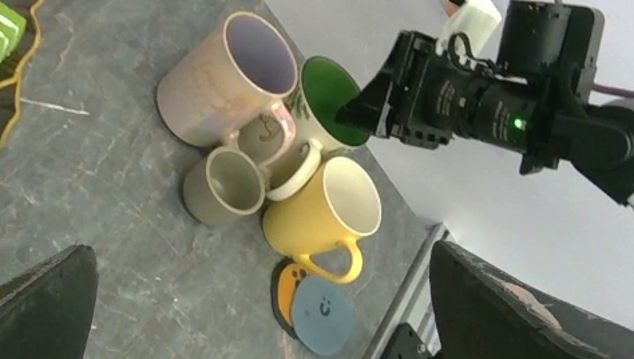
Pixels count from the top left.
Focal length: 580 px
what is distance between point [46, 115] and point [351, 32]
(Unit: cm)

43.6 centimeters

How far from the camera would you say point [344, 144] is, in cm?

56.5 centimeters

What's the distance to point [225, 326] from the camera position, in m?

0.517 meters

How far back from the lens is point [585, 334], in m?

0.090 meters

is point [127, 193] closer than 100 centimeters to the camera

yes

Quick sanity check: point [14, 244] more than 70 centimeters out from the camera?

no

